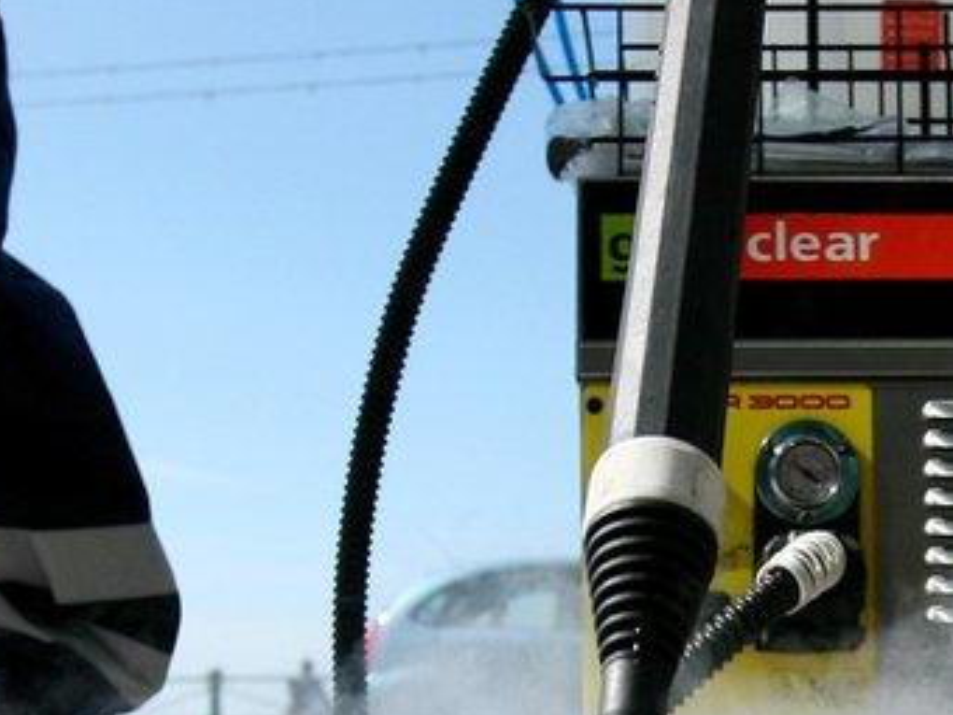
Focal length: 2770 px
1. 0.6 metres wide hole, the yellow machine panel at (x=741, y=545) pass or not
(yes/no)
Yes
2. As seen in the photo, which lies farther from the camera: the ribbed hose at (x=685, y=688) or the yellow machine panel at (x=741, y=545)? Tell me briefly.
That would be the yellow machine panel.
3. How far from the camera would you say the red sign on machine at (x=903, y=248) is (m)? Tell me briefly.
Maybe 2.38 metres.
